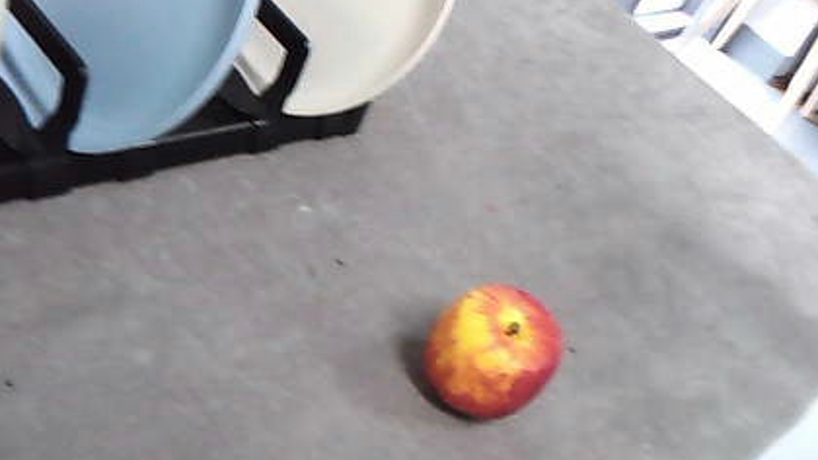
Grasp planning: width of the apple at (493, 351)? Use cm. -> 7.8
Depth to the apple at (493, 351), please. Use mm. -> 464
